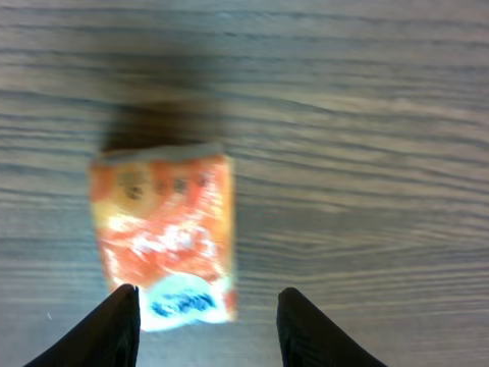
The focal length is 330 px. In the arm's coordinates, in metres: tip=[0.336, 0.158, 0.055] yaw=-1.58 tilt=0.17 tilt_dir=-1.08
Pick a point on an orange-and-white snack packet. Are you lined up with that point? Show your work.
Orange-and-white snack packet: at (161, 188)
Where the gripper would land: (199, 245)
Gap right in the picture ≈ -0.013 m
Gap up in the picture ≈ 0.023 m
Picture right, in the arm's axes = (cos(yaw), sin(yaw)) = (cos(-1.58), sin(-1.58)) = (-0.009, -1.000)
Picture up, in the arm's axes = (-sin(yaw), cos(yaw)) = (1.000, -0.009)
Move = gap right · picture right + gap up · picture up = -0.013 · (-0.009, -1.000) + 0.023 · (1.000, -0.009) = (0.023, 0.013) m
Target = tip + move = (0.336, 0.158) + (0.023, 0.013) = (0.359, 0.171) m
Distance to move = √(0.023² + 0.013²) = 0.026 m
Lined up (within 0.02 m)? 0.026 ≥ 0.02, so no
